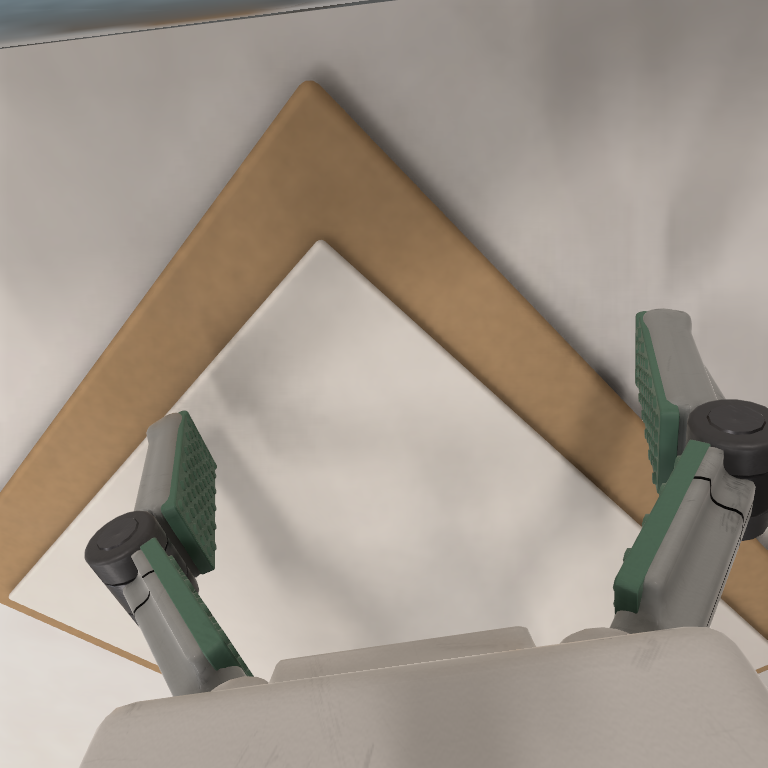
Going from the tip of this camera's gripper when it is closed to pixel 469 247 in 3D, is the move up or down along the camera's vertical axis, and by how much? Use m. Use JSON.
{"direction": "up", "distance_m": 0.046}

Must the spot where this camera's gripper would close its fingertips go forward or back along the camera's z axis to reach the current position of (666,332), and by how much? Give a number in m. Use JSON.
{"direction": "back", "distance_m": 0.030}

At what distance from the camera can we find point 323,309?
16.1cm

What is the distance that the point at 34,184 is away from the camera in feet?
0.502

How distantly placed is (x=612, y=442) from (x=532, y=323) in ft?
0.207

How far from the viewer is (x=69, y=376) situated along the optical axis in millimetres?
188

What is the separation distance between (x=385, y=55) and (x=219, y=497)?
0.166m

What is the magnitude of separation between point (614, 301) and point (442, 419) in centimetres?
7.2

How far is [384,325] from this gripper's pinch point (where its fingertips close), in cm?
2.4

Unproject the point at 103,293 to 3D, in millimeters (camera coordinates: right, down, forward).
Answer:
(-97, -31, 171)

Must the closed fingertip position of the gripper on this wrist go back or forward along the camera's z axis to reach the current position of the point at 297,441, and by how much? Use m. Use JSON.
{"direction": "forward", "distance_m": 0.030}

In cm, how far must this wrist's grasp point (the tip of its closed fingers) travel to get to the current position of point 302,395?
4.1

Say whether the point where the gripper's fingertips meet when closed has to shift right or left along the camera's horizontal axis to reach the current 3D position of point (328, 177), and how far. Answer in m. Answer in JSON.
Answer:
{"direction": "left", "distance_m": 0.023}

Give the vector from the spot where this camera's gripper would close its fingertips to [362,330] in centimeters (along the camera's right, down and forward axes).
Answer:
(-1.4, -2.1, 0.6)

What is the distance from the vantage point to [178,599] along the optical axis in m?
0.093

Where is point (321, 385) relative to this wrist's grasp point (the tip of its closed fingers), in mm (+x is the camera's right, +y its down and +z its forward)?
(-29, -3, 17)

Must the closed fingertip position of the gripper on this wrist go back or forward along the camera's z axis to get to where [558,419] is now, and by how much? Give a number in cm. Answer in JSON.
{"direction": "forward", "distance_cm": 2.9}

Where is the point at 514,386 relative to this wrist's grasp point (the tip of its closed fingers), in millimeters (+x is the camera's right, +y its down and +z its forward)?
(40, -3, 22)

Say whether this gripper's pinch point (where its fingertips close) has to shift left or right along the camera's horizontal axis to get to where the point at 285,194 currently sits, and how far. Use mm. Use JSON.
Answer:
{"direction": "left", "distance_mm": 36}

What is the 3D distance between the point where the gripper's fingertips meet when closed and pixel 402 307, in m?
0.030
